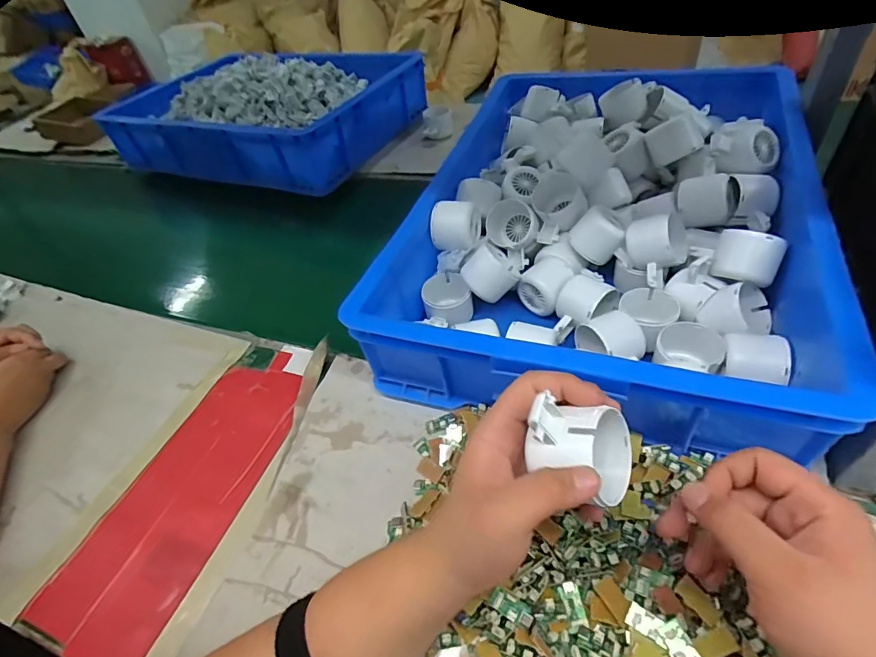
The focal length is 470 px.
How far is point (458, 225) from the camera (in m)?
0.535
